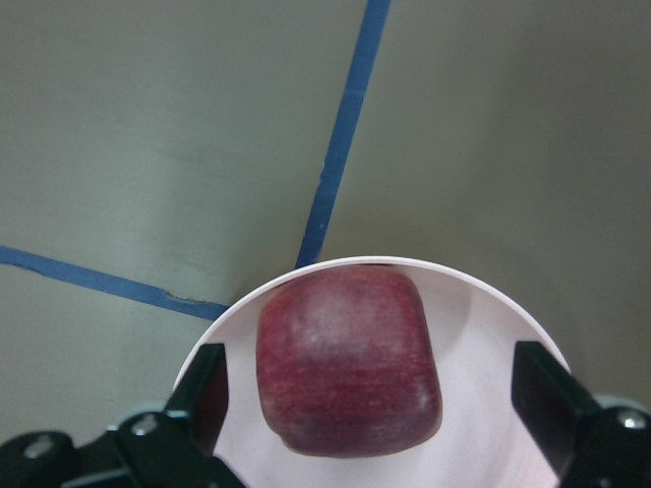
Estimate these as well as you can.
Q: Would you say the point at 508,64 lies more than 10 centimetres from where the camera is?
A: Yes.
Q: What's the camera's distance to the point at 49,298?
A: About 23.8 centimetres.
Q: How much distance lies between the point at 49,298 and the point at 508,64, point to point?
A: About 24.6 centimetres.
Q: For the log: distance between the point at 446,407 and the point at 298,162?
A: About 14.2 centimetres.
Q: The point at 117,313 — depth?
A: About 23.9 centimetres.
